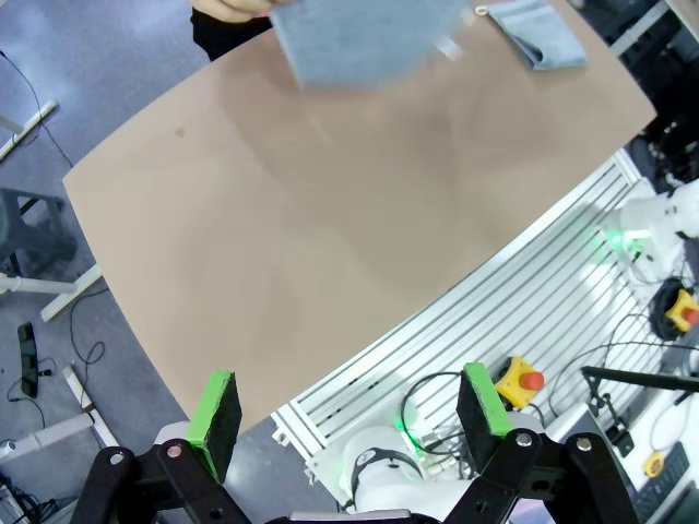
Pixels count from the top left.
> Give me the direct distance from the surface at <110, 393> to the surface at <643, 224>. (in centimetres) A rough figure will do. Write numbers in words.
One hundred ninety-four centimetres.
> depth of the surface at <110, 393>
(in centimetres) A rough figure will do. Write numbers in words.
One hundred forty-four centimetres.
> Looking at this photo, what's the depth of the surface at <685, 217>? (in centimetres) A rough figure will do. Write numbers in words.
Fifty-eight centimetres.
